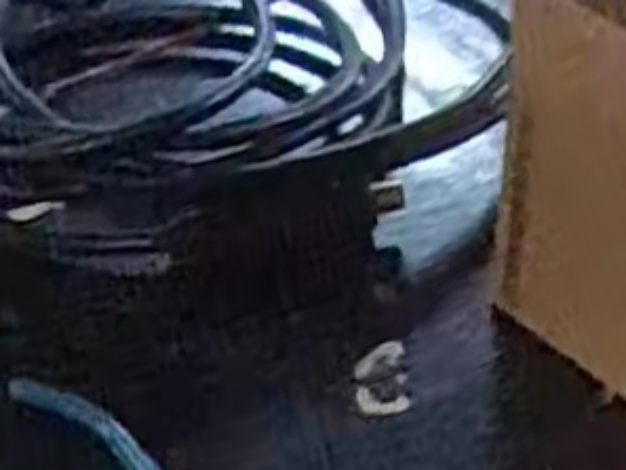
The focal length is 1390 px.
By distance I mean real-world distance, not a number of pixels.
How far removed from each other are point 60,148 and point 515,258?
180 mm

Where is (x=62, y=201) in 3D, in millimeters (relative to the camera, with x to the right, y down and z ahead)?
(-103, -14, 561)

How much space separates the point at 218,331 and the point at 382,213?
8.4cm

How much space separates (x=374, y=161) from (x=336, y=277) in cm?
5.1

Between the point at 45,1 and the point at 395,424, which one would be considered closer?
the point at 395,424

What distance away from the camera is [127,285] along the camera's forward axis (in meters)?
0.579

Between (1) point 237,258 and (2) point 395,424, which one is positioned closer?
(2) point 395,424

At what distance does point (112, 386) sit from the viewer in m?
0.588

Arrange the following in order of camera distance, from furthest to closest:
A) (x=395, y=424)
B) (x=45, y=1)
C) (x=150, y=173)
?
(x=45, y=1) → (x=150, y=173) → (x=395, y=424)

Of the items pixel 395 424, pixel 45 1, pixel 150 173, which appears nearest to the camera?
pixel 395 424

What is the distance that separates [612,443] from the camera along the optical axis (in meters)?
0.502

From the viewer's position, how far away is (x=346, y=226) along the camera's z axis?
22.50 inches

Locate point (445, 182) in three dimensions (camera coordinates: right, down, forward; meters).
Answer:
(0.054, -0.022, 0.579)

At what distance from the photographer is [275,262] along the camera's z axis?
572 millimetres

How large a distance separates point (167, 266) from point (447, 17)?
220mm

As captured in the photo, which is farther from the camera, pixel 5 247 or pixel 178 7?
pixel 178 7

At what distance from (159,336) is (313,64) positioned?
164 mm

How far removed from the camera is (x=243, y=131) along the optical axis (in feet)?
1.839

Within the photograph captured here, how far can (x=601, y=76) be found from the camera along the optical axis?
46.1cm

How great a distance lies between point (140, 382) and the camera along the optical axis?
1.928 ft

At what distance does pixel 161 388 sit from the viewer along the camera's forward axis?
1.930 feet

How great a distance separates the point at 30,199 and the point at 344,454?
0.566 ft

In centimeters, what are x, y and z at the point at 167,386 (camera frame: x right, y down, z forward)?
(-6.2, 6.5, 58.7)
